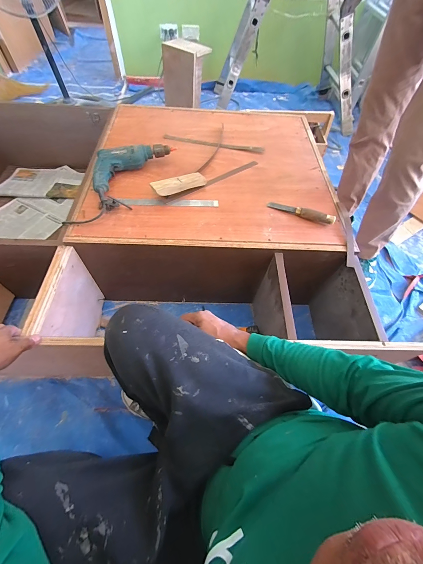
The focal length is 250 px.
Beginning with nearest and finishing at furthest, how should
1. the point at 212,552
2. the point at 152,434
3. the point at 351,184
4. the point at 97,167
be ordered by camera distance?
the point at 212,552 → the point at 152,434 → the point at 97,167 → the point at 351,184

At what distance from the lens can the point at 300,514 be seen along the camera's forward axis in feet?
0.819

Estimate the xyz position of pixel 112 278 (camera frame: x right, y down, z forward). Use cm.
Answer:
(-34.3, -1.2, 87.0)

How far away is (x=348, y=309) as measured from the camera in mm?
737

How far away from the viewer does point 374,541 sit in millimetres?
77

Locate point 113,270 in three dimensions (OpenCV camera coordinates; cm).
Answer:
(-32.5, -3.9, 83.9)

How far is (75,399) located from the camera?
78.2 cm

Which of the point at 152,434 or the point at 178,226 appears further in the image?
the point at 178,226

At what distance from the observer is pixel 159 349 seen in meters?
0.401

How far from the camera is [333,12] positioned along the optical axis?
145.3 cm

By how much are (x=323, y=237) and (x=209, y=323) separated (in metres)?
0.459

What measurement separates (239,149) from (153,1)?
1505 millimetres

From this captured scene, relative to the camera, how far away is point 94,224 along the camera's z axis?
0.720 metres

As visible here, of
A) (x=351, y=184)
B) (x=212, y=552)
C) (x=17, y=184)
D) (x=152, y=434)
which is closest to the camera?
(x=212, y=552)

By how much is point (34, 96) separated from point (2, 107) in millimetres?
838

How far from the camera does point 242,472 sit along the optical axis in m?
0.339

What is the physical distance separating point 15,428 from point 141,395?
1.892 feet

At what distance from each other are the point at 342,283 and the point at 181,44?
1470 millimetres

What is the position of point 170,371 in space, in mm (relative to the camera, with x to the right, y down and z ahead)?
(-65, 143, 400)

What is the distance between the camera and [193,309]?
964 mm

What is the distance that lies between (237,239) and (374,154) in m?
0.650

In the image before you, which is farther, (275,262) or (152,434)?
(275,262)

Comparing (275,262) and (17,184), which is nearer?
(275,262)
